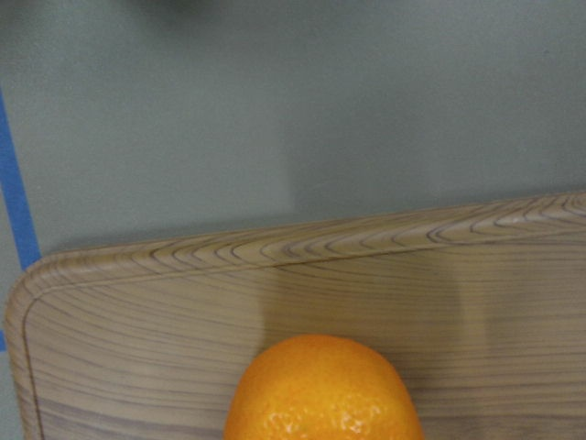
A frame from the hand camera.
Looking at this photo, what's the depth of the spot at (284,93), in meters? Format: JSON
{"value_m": 0.182}
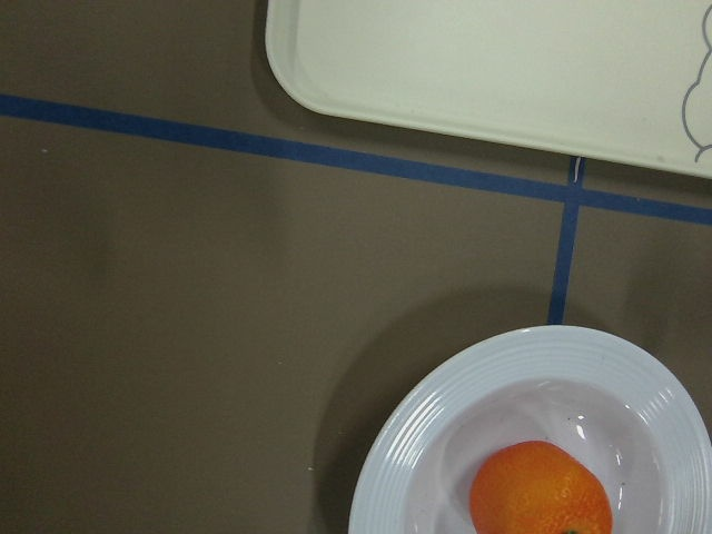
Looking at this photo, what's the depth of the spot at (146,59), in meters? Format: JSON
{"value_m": 0.273}
